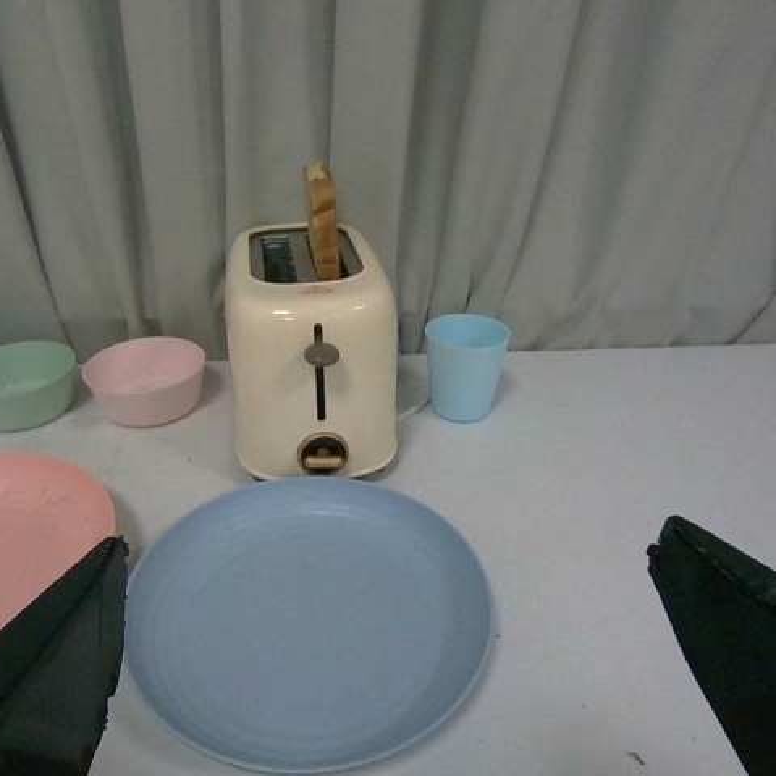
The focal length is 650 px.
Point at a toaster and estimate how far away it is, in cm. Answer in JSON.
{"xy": [312, 343], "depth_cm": 45.6}
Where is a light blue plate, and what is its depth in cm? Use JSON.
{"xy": [307, 615], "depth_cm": 41.3}
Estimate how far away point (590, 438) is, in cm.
58.7
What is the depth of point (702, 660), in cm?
8.9
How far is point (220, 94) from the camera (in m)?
0.573
